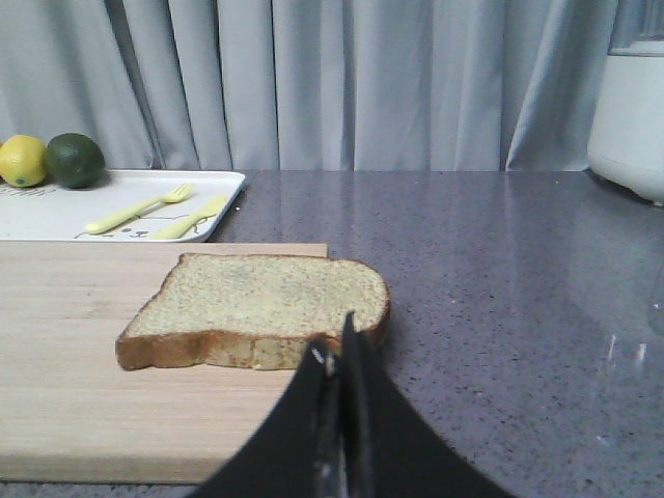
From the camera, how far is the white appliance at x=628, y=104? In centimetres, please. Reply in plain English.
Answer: The camera is 58.4 cm from the white appliance at x=628, y=104.
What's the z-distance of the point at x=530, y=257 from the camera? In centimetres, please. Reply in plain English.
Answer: Around 45.6 cm.
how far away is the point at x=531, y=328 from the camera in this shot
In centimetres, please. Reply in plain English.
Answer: Looks like 34.0 cm.
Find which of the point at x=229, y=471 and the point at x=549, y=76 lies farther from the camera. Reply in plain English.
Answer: I'd go with the point at x=549, y=76.
